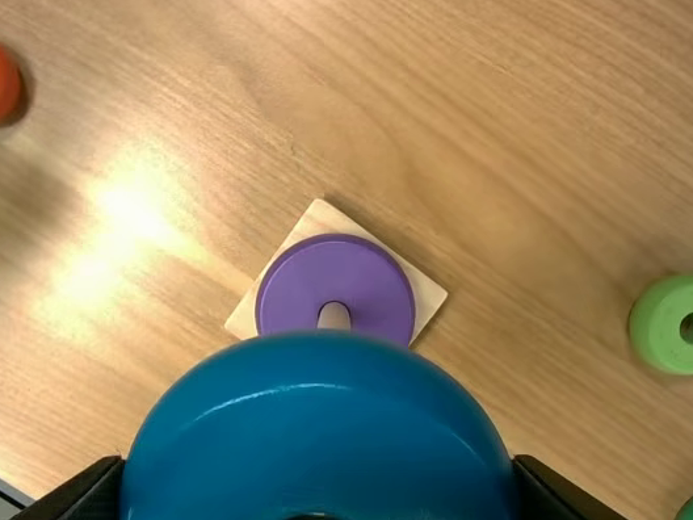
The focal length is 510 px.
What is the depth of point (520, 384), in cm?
28.6
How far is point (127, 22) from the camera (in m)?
0.261
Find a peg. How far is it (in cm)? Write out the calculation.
Pixel: (335, 315)
Edge pixels: (318, 315), (350, 317)
Span in pixels = sqrt((350 - 318)^2 + (317 - 315)^2) = 32 px
True span: about 1.4 cm
Depth = focal length * true span / span in pixels = 510 * 1.4 / 32 = 22.3 cm
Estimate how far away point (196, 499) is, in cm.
7.9
